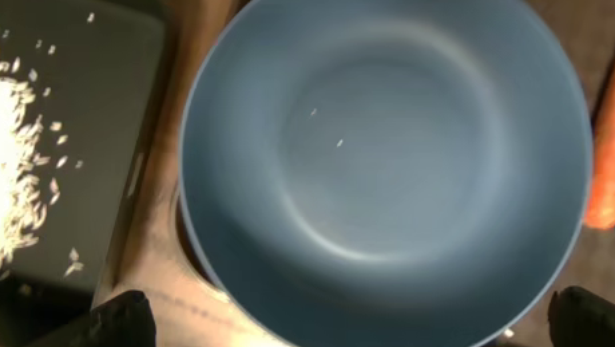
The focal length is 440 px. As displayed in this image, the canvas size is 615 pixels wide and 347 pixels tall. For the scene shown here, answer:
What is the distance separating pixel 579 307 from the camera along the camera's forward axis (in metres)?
0.082

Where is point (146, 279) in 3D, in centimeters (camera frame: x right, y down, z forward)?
(-9.1, 6.0, 25.9)

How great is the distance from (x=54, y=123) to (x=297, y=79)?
0.446ft

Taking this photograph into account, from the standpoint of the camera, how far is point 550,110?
0.216 meters

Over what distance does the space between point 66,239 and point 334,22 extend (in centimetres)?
19.1

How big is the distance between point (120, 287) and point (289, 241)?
9.9 centimetres

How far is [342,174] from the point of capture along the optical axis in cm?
25.2

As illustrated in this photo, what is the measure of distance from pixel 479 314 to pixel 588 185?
8.6 centimetres

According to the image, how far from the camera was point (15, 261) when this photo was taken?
10.03 inches

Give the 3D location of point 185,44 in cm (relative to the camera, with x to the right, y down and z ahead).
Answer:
(-6.8, -7.3, 25.0)

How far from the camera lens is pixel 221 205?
23.1 cm

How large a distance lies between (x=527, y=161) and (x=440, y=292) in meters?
0.088

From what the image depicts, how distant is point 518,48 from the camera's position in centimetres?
21.5

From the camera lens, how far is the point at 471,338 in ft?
0.696

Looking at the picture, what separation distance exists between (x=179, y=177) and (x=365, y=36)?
4.93 inches

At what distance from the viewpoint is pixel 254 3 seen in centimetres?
20.6

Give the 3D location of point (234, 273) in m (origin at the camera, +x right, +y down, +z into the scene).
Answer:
(-0.035, 0.050, 0.221)

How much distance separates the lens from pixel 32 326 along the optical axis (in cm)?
23.9
